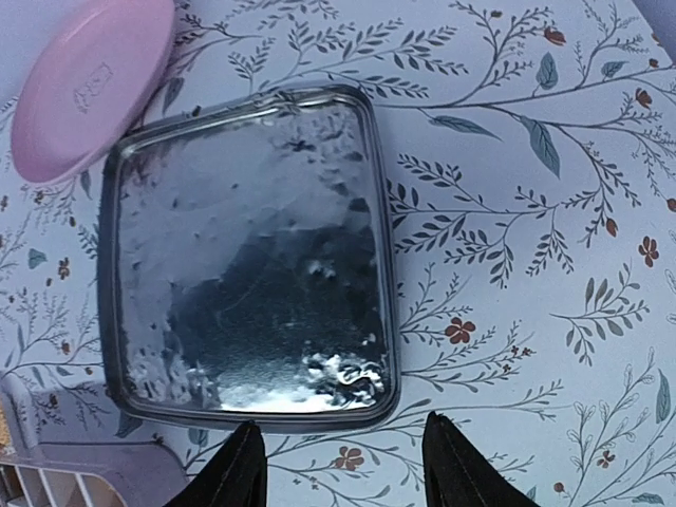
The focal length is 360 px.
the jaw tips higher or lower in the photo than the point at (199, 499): higher
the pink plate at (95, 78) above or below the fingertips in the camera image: above
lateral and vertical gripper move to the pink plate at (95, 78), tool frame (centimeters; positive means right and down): -20.9, -12.1
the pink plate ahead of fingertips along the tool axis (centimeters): 21.4
